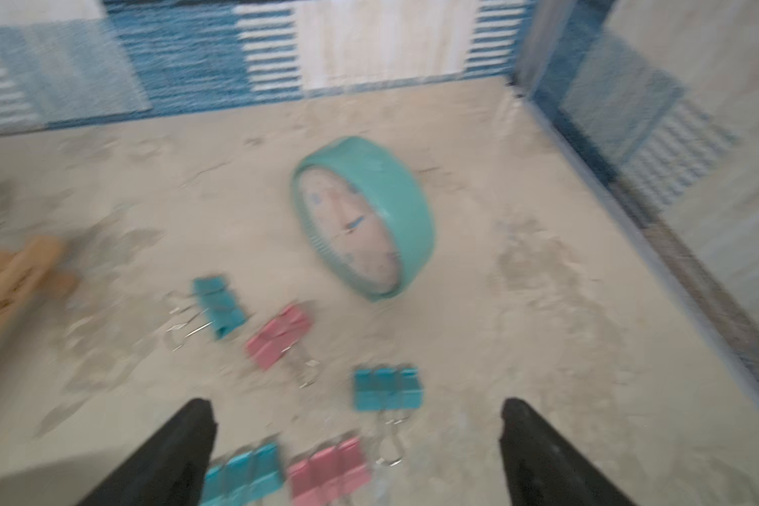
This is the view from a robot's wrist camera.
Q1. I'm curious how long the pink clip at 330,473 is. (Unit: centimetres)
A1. 5.2 centimetres

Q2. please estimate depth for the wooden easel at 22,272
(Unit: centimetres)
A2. 25.7 centimetres

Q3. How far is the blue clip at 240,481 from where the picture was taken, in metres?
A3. 0.222 metres

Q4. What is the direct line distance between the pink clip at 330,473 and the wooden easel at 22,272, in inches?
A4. 10.5 inches

